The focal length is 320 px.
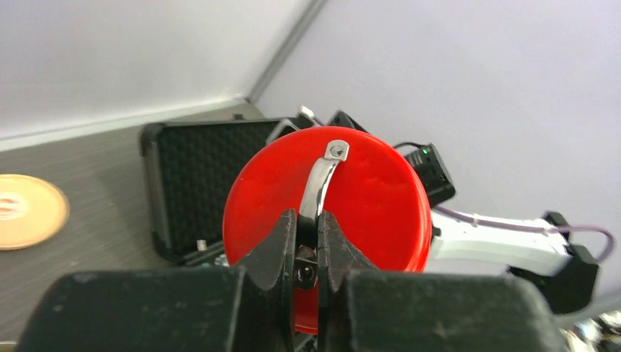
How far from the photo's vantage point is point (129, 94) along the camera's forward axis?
0.625 m

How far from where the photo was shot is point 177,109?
2.550ft

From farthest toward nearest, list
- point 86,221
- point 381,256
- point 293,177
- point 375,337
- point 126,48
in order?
point 126,48, point 86,221, point 293,177, point 381,256, point 375,337

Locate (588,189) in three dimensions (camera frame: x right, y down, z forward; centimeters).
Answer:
(60.9, 2.5, 68.5)

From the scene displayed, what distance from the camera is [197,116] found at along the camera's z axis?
0.810 metres

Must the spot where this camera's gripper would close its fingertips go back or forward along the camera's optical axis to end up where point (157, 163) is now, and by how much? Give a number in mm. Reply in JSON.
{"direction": "forward", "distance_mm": 298}

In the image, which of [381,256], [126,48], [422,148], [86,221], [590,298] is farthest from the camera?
[126,48]

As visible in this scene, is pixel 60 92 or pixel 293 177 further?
pixel 60 92

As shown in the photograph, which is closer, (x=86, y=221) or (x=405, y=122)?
(x=86, y=221)

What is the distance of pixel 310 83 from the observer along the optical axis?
919 mm

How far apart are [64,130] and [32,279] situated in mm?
276

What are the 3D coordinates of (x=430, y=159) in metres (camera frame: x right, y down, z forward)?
(0.135, -0.021, 0.353)

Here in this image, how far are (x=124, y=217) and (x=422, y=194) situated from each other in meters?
0.529

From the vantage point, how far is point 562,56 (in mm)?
637

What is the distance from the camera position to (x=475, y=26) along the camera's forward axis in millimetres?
691

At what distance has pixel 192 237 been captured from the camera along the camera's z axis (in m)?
0.511

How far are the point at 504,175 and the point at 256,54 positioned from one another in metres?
0.701

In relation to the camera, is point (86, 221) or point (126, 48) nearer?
point (86, 221)

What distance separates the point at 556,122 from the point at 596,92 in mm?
82

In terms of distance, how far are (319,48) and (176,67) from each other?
1.289 ft

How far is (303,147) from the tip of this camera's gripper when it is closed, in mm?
39

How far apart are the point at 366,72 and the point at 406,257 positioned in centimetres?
77.1

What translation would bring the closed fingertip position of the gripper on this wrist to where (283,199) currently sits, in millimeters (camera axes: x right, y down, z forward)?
(-11, -7, 9)

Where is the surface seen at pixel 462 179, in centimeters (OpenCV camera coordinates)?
(38.9, 0.3, 80.6)

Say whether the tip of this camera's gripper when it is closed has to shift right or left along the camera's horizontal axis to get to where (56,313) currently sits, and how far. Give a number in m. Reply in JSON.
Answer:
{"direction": "left", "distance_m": 0.023}

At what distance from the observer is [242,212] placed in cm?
16.0

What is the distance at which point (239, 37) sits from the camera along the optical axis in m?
0.738
